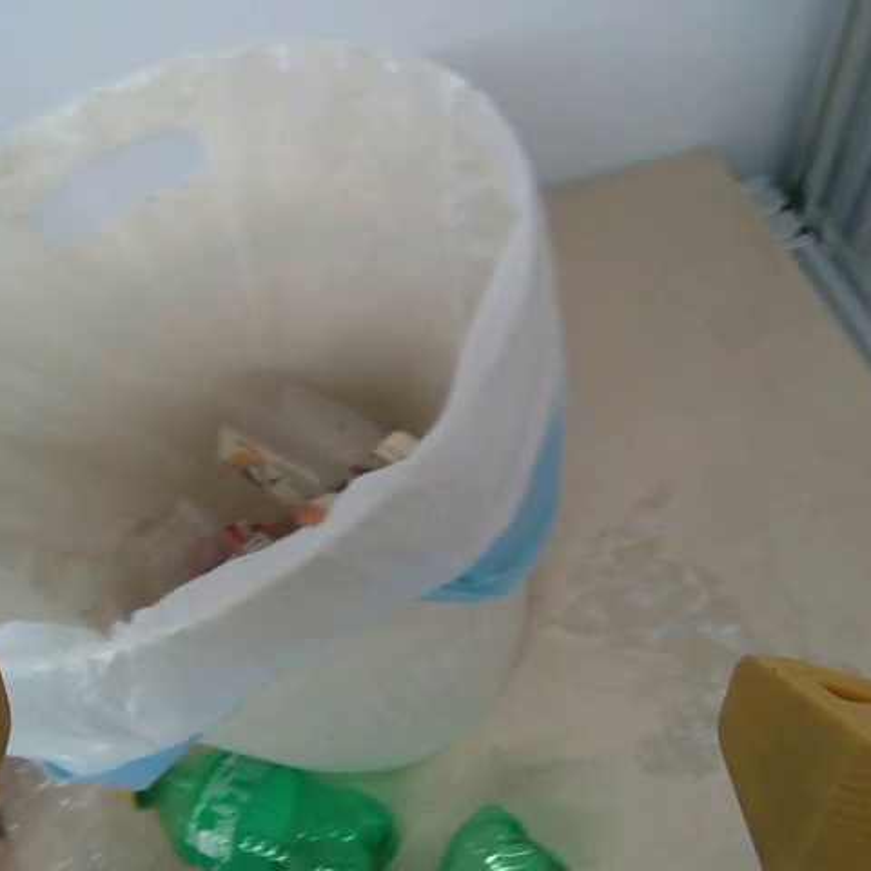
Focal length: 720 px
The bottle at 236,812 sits 315 millimeters from the gripper's fingertips.
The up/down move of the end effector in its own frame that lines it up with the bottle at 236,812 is 261 millimeters down.
